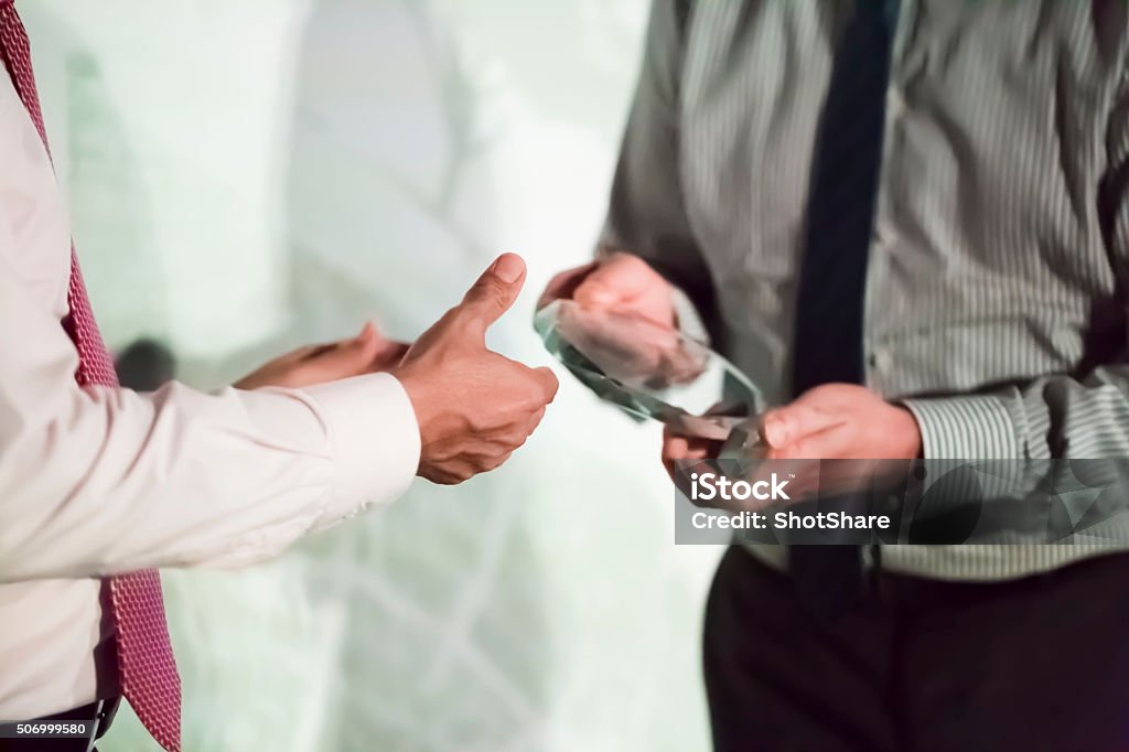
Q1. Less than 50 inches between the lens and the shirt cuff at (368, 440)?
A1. yep

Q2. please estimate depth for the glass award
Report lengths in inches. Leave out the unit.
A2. 37.4

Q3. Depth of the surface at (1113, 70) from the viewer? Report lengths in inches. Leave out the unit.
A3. 32.2

